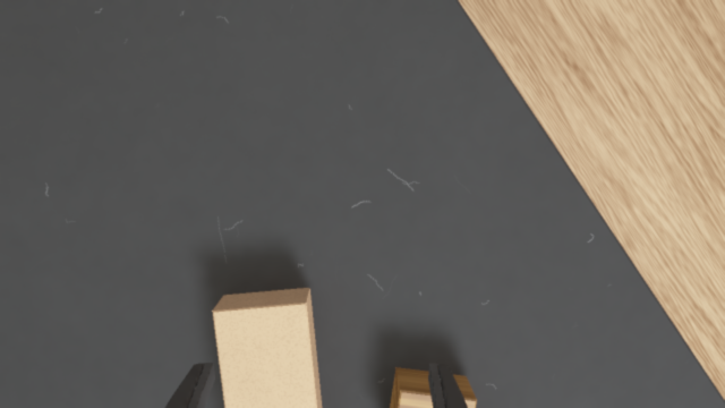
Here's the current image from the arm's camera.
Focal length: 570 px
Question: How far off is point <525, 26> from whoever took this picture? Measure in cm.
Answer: 111 cm or so.

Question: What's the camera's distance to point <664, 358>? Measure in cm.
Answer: 35 cm, roughly.

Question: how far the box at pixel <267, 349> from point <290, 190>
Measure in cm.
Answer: My estimate is 9 cm.

